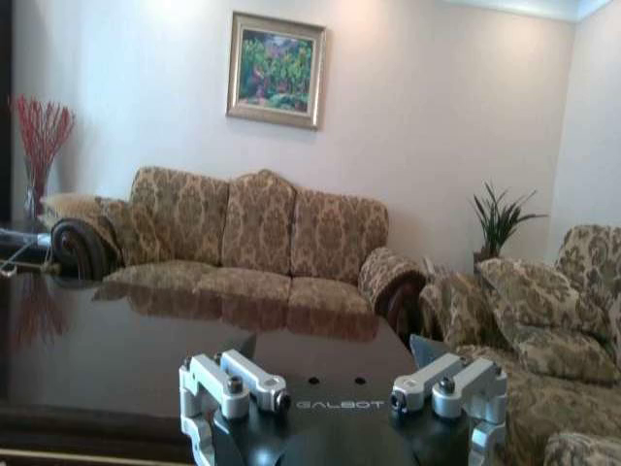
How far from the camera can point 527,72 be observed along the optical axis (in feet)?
9.17

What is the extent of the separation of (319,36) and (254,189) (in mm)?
1141

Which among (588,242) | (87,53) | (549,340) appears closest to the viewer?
(549,340)

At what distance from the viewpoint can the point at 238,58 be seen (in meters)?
2.68

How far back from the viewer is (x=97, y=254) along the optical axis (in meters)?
1.87

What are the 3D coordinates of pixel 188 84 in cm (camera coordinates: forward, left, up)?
(270.0, 106.5, 97.6)

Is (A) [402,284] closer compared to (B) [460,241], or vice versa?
(A) [402,284]

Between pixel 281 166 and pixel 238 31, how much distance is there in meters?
0.92

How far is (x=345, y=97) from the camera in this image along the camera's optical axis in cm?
275.5

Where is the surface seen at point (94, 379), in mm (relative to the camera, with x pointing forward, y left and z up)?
(786, 548, -269)

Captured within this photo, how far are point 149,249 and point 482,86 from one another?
2.90 meters

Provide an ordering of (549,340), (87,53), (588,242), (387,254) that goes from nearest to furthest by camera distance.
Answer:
(549,340), (588,242), (387,254), (87,53)

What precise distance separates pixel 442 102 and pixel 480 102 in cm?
34.5

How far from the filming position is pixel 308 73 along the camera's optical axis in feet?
8.90

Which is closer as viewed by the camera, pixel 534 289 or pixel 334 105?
pixel 534 289

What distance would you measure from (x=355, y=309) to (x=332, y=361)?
858 millimetres

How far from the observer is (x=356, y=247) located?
2463 millimetres

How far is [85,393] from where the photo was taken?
0.74 meters

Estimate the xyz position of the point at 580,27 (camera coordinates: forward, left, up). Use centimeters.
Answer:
(273.3, -233.3, 136.1)

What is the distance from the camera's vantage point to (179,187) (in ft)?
8.05

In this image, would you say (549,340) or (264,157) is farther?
(264,157)

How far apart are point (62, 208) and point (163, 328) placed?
1.69 metres

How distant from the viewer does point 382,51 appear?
2.74 meters
